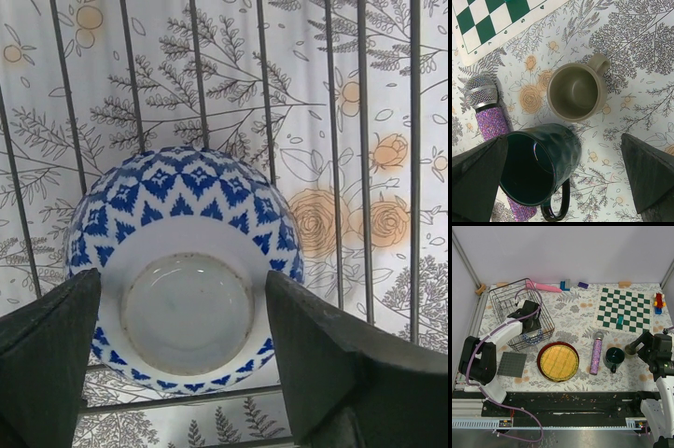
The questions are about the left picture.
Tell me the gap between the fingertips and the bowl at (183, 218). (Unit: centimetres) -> About 2.3 cm.
